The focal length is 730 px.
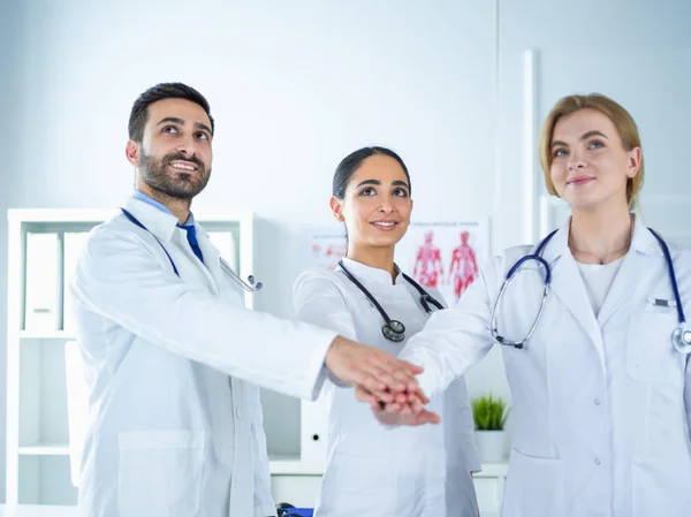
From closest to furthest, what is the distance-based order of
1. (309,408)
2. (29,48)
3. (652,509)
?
(652,509) → (309,408) → (29,48)

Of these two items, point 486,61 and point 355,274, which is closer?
point 355,274

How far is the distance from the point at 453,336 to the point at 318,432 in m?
1.67

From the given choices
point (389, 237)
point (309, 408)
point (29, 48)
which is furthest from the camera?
point (29, 48)

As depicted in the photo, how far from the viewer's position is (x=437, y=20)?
365 cm

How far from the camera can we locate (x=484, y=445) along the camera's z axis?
3.21m

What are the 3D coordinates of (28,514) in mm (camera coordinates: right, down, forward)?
(-898, 724, 2066)

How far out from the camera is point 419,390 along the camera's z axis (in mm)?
1466

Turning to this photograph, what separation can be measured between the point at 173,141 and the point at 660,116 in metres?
2.53

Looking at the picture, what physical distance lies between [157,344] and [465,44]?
2.63 m

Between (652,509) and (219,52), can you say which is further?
(219,52)

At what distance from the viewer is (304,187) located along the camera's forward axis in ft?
11.9

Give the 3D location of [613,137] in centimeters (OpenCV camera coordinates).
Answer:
(60, -27, 164)

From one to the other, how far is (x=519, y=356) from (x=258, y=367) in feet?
1.95

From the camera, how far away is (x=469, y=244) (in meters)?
3.56

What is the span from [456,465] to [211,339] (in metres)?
0.76

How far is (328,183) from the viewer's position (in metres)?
3.64

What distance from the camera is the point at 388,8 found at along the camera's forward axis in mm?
3676

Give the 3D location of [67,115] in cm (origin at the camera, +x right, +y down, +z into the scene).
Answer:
(-142, -73, 372)

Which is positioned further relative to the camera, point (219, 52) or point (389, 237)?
point (219, 52)

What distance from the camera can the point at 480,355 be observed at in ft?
5.74

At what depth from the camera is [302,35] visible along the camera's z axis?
369cm

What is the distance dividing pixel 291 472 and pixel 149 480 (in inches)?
69.8
